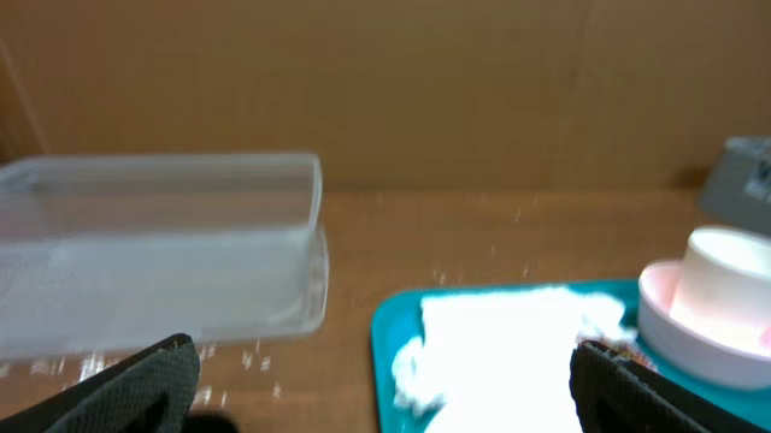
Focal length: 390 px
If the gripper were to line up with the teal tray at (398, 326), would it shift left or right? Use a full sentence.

Relative to the end effector, the teal tray at (398, 326) falls on the right.

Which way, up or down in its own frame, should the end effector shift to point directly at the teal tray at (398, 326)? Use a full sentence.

To aim directly at the teal tray at (398, 326), the end effector must shift, in its own frame, down.

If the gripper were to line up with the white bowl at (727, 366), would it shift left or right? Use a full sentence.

Relative to the end effector, the white bowl at (727, 366) falls on the right.

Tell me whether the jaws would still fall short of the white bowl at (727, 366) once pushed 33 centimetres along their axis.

no

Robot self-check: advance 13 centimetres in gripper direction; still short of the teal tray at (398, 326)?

yes

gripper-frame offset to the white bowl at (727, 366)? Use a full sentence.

Using the gripper's own axes, the move from the fingertips to the white bowl at (727, 366) is 25.2 centimetres to the right, 15.2 centimetres down and 13.9 centimetres forward.

